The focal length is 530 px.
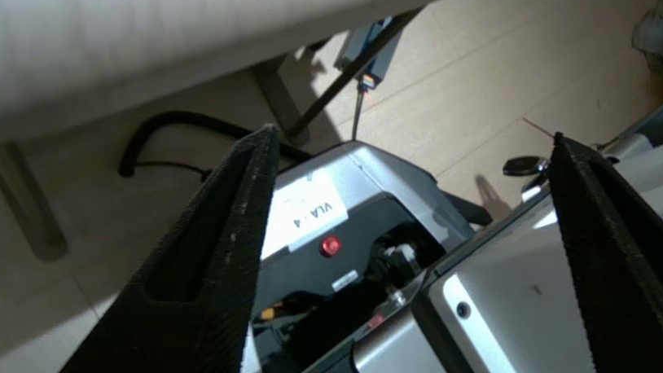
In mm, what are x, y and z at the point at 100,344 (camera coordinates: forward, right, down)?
(77, -32, 22)

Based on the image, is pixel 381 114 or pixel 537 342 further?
pixel 381 114

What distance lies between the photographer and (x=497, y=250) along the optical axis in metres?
0.36

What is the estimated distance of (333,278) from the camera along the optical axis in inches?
29.06

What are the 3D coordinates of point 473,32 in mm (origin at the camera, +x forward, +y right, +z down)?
(1256, 348, -374)

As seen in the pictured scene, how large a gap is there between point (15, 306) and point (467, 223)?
688 mm

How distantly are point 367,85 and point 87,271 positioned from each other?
22.70 inches

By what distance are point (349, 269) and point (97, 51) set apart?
58.2 centimetres

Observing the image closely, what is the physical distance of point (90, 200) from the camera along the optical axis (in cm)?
88.2

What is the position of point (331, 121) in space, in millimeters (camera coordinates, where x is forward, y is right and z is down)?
(1062, 2, -130)

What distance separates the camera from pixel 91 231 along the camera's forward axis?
87.4 centimetres

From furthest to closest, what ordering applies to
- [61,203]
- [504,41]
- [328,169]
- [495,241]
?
1. [504,41]
2. [61,203]
3. [328,169]
4. [495,241]

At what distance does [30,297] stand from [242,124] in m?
0.45

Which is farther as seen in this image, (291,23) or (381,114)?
(381,114)

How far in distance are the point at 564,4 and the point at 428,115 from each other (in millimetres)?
613

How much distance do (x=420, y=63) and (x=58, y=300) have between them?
2.725 feet

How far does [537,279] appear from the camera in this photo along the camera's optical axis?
313mm

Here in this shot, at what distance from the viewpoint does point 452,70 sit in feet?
3.97

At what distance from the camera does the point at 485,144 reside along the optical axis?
1.20 meters

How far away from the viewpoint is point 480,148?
119.8cm

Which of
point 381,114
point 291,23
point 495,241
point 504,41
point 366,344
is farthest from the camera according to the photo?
point 504,41

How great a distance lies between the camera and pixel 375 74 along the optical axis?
3.173 feet
